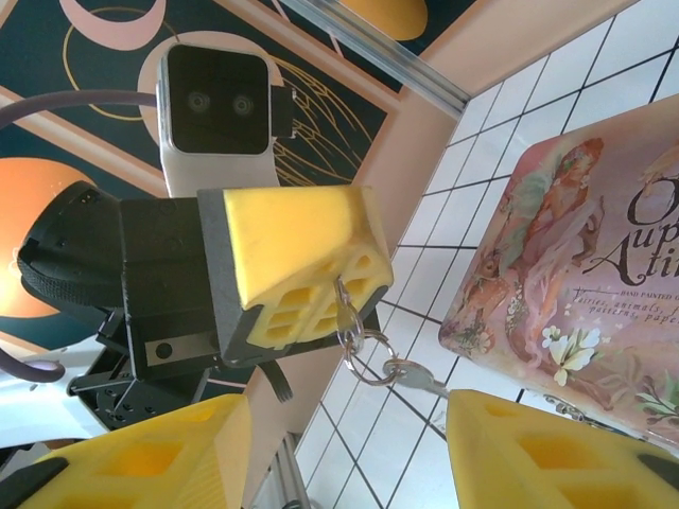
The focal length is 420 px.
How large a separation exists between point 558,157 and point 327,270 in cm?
25.4

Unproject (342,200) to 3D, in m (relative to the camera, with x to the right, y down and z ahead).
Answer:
(0.001, -0.015, 0.106)

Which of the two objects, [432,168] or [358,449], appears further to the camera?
[432,168]

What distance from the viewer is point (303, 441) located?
69.5cm

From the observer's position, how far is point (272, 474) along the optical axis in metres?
0.744

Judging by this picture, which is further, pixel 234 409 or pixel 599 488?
pixel 234 409

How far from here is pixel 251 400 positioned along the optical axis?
76.9 cm

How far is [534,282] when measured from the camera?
0.850 feet

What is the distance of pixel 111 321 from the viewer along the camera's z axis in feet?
0.768

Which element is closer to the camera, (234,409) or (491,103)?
(234,409)

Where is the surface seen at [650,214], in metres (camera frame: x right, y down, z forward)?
(0.156, -0.022, 0.207)

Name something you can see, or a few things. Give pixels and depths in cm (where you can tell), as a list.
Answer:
- key [416, 375]
- pink illustrated tin [573, 276]: 23.4 cm
- small ring [359, 355]

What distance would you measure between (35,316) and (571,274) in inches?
30.40

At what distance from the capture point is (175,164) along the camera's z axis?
16.8cm

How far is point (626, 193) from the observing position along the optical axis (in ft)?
0.745

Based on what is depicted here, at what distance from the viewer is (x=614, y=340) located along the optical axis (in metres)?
0.193

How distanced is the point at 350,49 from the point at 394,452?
69.1 centimetres

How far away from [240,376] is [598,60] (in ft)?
2.313
